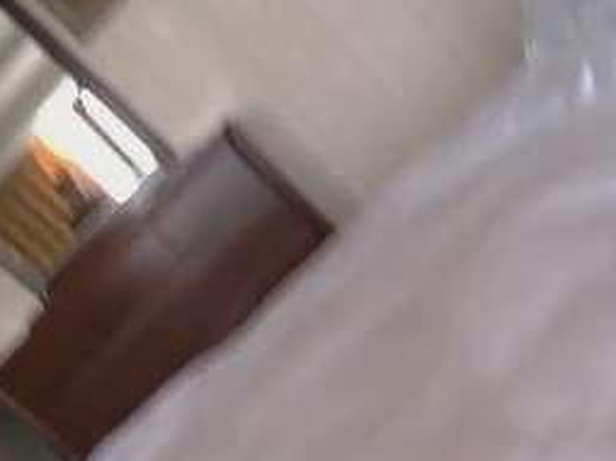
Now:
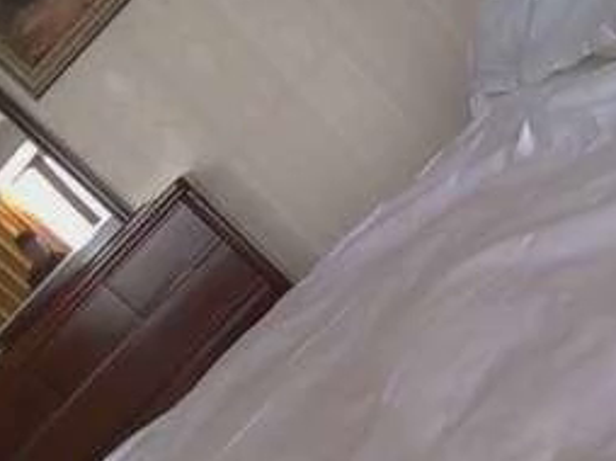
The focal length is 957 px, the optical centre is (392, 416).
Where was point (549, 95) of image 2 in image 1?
[611, 37]
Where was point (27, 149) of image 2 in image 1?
[69, 92]
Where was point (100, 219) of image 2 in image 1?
[143, 163]
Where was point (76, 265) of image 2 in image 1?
[118, 209]
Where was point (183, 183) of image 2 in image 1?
[227, 127]
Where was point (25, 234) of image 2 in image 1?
[63, 179]
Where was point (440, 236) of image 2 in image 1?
[499, 179]
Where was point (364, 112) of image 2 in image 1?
[409, 56]
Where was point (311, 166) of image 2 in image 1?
[355, 110]
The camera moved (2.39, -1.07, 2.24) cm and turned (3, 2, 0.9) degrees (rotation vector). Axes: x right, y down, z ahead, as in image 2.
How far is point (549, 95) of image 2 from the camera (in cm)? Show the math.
In image 1: (611, 37)
Lens distortion: small
Without the rotation = (611, 37) rotated by (-3, -2, -0.9) degrees = (567, 93)
Disparity in x = 567 - 549 = 18 px
Pixels from centre = 567 - 392 = 175 px
Depth = (focal length * move right - pixels from centre * move ahead) / disparity = (957 * 2.39 - 175 * 2.24) / 18 = (2287.23 - 392) / 18 = 1895.23 / 18 = 105.3 cm
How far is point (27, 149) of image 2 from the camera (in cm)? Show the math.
In image 1: (69, 92)
Lens distortion: small
Without the rotation = (69, 92) rotated by (-3, -2, -0.9) degrees = (32, 149)
Disparity in x = 32 - 27 = 5 px, too small to triangulate
Depth by eye ~ 313.9 cm
